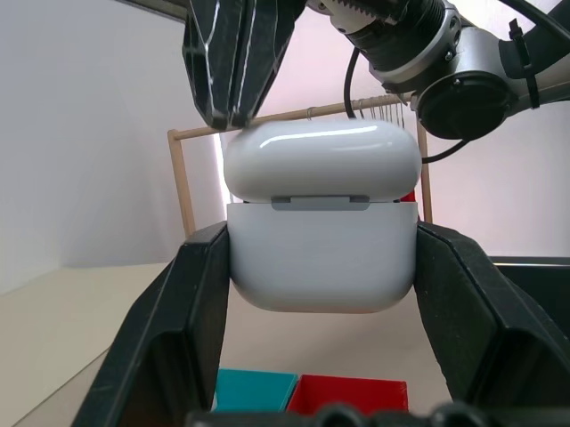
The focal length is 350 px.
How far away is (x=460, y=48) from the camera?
23.7 cm

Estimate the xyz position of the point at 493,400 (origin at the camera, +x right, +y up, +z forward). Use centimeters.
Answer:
(3.8, -3.5, 6.4)

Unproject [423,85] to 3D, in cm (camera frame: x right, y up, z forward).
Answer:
(9.9, 9.2, 25.2)

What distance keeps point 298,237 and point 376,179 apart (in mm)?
23

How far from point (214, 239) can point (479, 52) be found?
0.785 feet

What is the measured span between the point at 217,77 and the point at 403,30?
0.185 metres

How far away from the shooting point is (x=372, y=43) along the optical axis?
0.231 meters

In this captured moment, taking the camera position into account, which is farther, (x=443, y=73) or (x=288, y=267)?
(x=443, y=73)

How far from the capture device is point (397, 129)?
0.084 m

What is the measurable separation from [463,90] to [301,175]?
20.6cm

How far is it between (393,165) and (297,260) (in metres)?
0.032

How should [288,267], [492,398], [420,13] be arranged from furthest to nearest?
[420,13] → [288,267] → [492,398]

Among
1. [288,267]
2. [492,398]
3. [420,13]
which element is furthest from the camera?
[420,13]

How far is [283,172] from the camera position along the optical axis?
0.084 m

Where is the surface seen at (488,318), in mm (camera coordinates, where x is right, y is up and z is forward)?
(35, -18, 60)

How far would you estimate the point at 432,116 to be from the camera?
257 mm

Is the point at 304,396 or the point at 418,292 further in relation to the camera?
the point at 304,396

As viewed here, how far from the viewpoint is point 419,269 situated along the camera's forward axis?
90mm

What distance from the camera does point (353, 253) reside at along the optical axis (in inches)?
3.42

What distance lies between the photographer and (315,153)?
0.083 meters

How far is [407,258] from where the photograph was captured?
0.088 m

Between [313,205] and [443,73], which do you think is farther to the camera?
[443,73]
